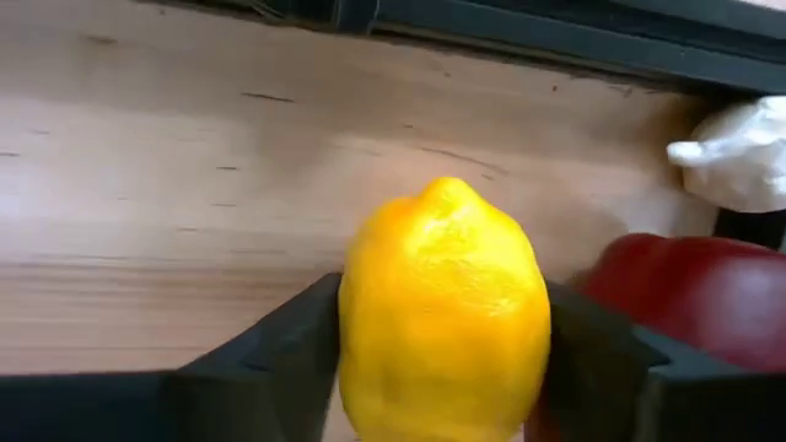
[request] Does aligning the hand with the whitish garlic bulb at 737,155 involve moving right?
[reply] yes
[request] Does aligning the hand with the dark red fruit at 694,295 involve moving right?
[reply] yes
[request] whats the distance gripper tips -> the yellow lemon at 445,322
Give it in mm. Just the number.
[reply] 37
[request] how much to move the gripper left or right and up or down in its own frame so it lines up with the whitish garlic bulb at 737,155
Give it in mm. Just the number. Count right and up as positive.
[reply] 82, 35
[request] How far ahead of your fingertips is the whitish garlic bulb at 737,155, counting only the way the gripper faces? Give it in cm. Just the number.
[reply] 1.4
